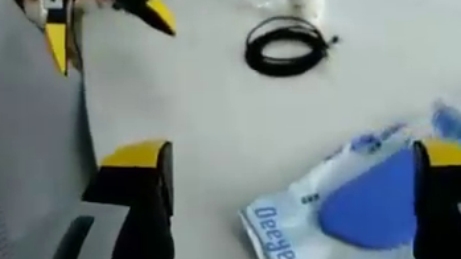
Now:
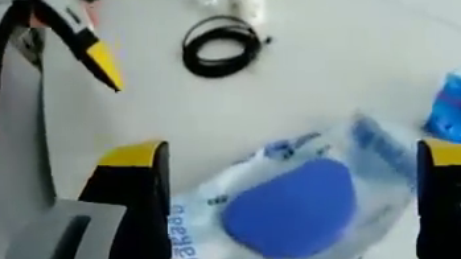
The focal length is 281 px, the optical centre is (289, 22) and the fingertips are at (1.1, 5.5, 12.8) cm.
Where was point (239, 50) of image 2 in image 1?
[306, 50]
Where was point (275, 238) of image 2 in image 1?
[373, 233]
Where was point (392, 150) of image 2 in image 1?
out of view
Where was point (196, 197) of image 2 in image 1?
[287, 197]
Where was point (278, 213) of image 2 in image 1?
[372, 208]
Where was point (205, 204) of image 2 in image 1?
[298, 203]
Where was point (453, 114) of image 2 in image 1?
out of view
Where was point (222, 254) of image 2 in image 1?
[322, 255]
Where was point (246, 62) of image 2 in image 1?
[315, 61]
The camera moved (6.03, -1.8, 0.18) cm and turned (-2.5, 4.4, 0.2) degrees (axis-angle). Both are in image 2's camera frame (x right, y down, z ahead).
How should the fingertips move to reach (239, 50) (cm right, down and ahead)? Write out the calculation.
Match in image 1: (306, 50)
Lens distortion: small
Corrected for the turn = (306, 50) rotated by (2.5, -4.4, -0.2) degrees = (284, 38)
Parallax in x = 284 - 239 = 45 px
Pixels from centre = 284 - 289 = -5 px
Depth = (focal length * move right - pixels from centre * move ahead) / parallax = (281 * 6.03 - (-5) * 0.18) / 45 = (1694.43 - (-0.9)) / 45 = 1695.33 / 45 = 37.7 cm
Right of the camera ≈ -6.8 cm
Down from the camera ≈ 3.9 cm
From the fingertips = (right, down, depth) - fingertips = (-6.8, 3.9, 37.7) - (1.1, 5.5, 12.8) = (-7.9, -1.6, 24.9) cm
Would closing now pinch that exact spot? no
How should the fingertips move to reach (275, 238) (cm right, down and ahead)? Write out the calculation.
Match in image 1: (373, 233)
Lens distortion: too large to triangulate
Depth ≈ 15.6 cm
Right of the camera ≈ -1.0 cm
Down from the camera ≈ 15.4 cm
From the fingertips = (right, down, depth) - fingertips = (-1.0, 15.4, 15.6) - (1.1, 5.5, 12.8) = (-2.1, 9.9, 2.8) cm
Would closing now pinch that exact spot? no
